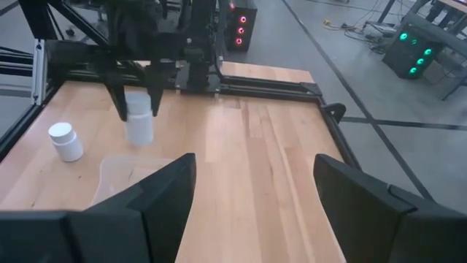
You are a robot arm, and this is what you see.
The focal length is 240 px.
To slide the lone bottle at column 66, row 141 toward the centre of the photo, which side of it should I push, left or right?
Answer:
left
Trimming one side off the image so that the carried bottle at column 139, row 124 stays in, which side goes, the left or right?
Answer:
right
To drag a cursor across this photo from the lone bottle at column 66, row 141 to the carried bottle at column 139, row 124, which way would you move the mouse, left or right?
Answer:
right
